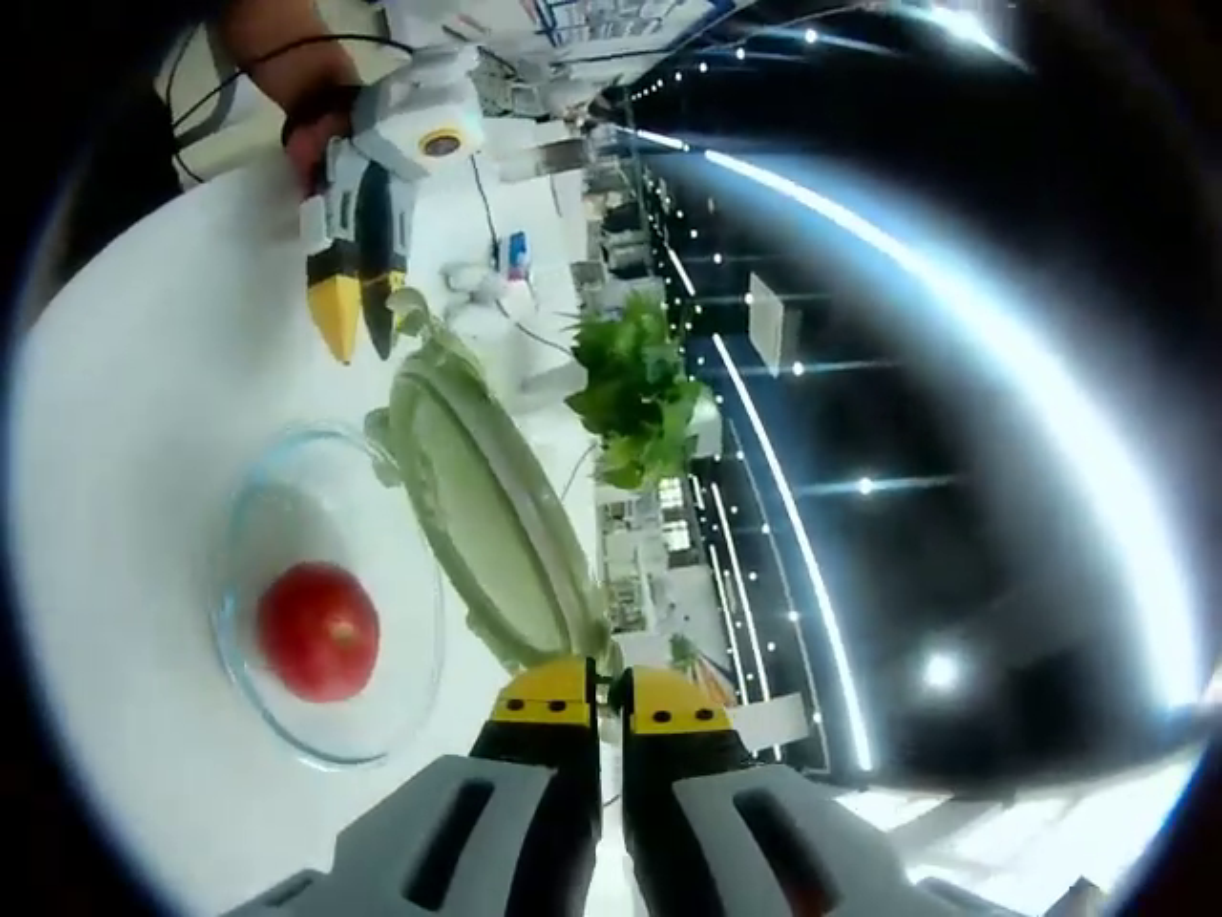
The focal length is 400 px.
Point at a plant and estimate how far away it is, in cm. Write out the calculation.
Position in the image: (638, 400)
Endpoints: (601, 318), (669, 473)
Apparent size = √((669 − 601)² + (473 − 318)²) = 169 px
Actual size ≈ 28.2 cm
Distance from the camera = focal length × actual size ÷ apparent size = 400 × 28.2 ÷ 169 = 66.7 cm
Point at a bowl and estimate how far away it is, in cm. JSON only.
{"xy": [312, 501], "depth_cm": 19.6}
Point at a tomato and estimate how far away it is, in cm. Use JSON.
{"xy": [316, 625], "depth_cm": 13.1}
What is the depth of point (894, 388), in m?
2.600
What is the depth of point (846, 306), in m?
2.876
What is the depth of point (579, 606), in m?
0.121
